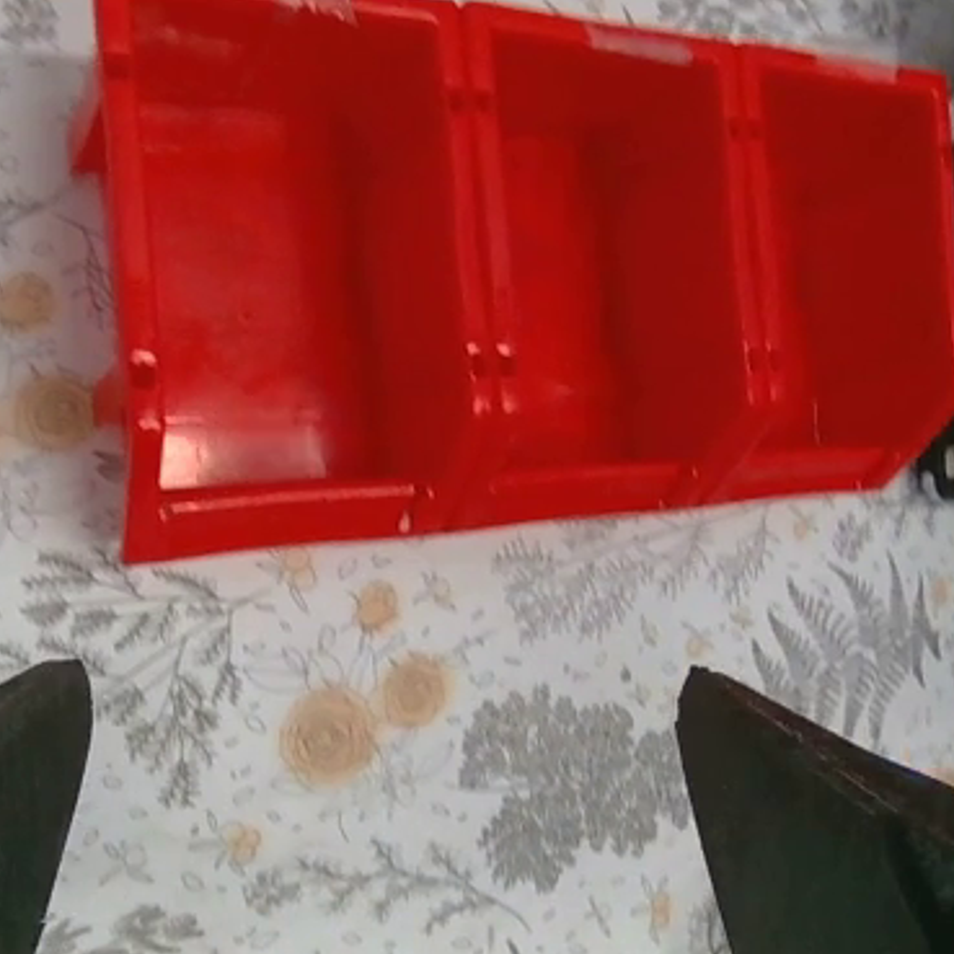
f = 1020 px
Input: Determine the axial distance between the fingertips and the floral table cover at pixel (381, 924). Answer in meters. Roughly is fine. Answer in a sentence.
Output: The fingertips would draw level with the floral table cover at pixel (381, 924) after a forward move of 0.07 meters.
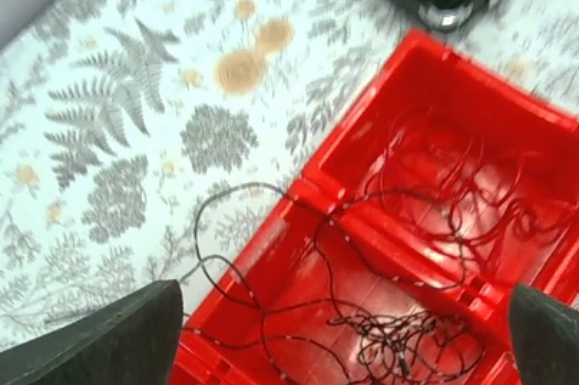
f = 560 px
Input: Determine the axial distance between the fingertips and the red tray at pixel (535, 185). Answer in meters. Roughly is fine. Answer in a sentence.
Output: The fingertips would draw level with the red tray at pixel (535, 185) after a forward move of 0.19 meters.
